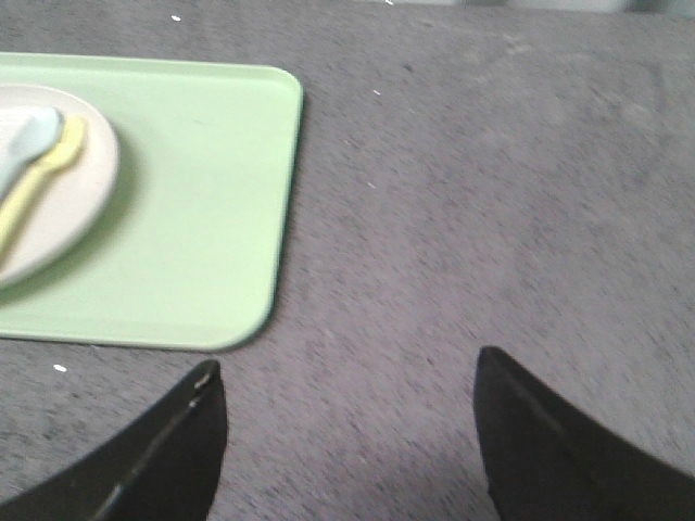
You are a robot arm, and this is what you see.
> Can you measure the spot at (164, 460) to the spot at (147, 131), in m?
0.399m
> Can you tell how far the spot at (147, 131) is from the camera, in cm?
43.4cm
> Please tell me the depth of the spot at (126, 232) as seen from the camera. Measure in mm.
371mm
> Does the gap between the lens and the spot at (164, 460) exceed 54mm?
yes
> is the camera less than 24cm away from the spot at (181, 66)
no
